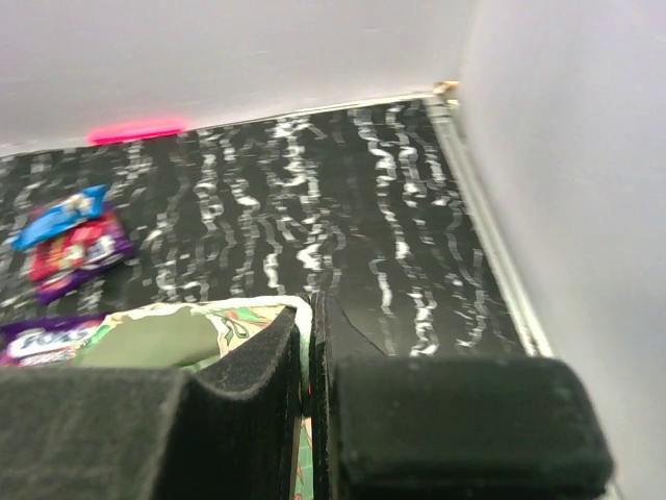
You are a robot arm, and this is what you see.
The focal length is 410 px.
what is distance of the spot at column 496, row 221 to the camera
58.4 cm
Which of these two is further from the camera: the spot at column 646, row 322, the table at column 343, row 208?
the table at column 343, row 208
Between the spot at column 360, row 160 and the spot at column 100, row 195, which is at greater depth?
the spot at column 360, row 160
